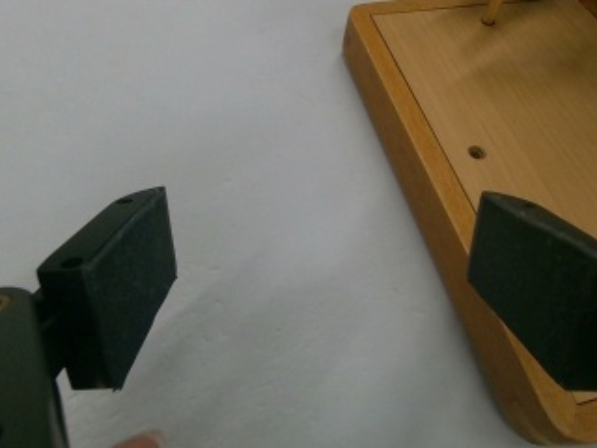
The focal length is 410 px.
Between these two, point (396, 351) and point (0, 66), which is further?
point (0, 66)

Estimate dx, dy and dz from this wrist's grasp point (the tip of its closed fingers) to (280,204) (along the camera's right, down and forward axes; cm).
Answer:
(-1.0, -0.2, 3.7)

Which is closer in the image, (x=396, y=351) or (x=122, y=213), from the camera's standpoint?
(x=122, y=213)

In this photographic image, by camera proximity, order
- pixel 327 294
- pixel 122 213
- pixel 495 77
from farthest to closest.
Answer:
pixel 495 77 → pixel 327 294 → pixel 122 213

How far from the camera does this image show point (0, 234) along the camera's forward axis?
13.1 cm

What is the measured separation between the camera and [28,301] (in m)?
0.065

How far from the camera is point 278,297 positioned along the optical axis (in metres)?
0.128

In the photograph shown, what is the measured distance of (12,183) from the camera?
14.1 cm

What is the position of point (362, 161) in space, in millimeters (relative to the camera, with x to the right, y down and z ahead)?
(25, -24, 158)

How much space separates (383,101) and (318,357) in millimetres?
96

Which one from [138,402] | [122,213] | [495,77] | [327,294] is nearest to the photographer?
[122,213]

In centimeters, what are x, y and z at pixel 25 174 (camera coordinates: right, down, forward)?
(-9.8, -1.8, 14.3)

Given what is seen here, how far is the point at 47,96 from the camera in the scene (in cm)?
16.2

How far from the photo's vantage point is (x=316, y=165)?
0.509ft

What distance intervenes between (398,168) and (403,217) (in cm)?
1.9

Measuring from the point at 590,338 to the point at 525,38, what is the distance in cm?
14.5

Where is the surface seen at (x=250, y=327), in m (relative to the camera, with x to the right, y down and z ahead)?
(-0.014, 0.031, 0.122)

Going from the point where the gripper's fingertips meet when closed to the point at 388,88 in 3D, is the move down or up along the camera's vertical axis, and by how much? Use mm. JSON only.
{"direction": "up", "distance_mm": 45}

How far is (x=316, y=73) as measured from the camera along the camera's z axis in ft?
0.593

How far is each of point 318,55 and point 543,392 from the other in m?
0.157

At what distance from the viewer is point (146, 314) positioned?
85mm

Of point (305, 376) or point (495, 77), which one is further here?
point (495, 77)

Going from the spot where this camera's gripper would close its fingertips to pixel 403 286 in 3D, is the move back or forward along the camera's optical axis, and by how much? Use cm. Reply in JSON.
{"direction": "forward", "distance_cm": 2.5}

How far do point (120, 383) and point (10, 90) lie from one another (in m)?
0.149

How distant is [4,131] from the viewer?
15.2 centimetres

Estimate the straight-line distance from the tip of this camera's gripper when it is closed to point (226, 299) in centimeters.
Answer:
4.3

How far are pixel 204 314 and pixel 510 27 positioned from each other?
0.170 m
